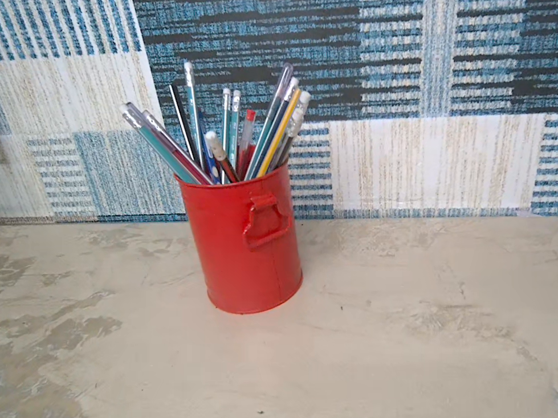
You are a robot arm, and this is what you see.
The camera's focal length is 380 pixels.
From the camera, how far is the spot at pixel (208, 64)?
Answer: Roughly 49.1 centimetres
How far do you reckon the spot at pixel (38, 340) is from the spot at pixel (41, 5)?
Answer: Roughly 35.8 centimetres
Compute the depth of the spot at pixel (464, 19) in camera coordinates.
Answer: Roughly 40.4 centimetres
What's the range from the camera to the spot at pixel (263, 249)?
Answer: Roughly 33.1 centimetres
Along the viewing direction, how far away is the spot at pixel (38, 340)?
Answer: Roughly 37.3 centimetres
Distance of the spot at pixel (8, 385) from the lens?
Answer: Roughly 32.8 centimetres
